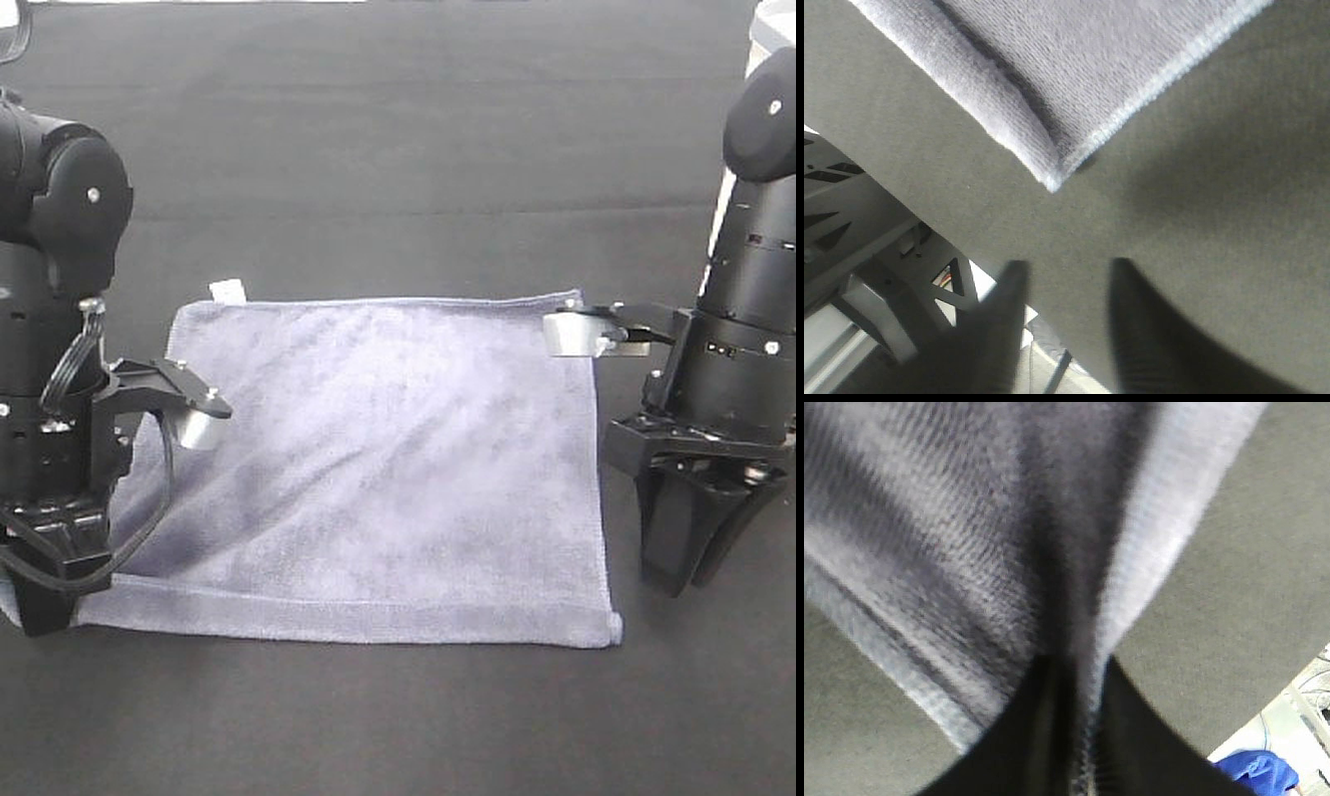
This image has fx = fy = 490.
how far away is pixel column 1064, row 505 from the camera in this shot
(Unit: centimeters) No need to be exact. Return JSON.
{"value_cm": 11}

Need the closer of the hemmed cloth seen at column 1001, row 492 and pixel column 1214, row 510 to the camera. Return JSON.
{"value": "hemmed cloth seen at column 1001, row 492"}

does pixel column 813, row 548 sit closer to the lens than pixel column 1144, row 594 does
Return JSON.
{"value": true}

